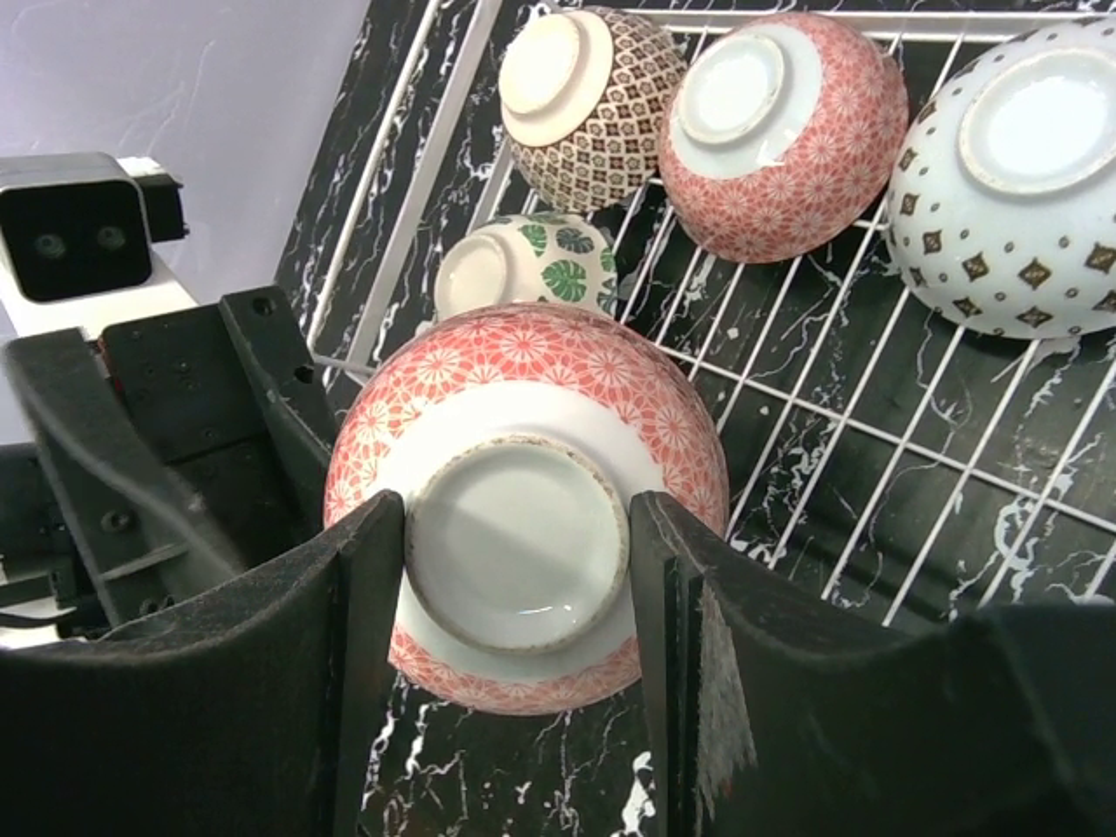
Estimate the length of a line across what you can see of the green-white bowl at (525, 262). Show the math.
True span ≈ 9.8 cm
Opposite edges: (439, 267), (614, 265)
Span in the image = √((614 − 439)² + (267 − 265)²) = 175 px
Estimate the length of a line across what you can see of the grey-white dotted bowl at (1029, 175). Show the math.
True span ≈ 10.3 cm
Opposite edges: (1001, 44), (1001, 333)
Span in the image = 333 − 44 = 289 px
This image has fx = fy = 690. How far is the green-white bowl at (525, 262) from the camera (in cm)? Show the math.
Depth = focal length × true span / span in the image = 690 × 9.8 / 175 = 38.6 cm
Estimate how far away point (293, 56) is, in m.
0.66
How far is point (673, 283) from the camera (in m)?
0.41
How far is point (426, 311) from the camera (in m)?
0.55
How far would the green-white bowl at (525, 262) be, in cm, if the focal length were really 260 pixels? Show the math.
Depth = focal length × true span / span in the image = 260 × 9.8 / 175 = 14.6 cm
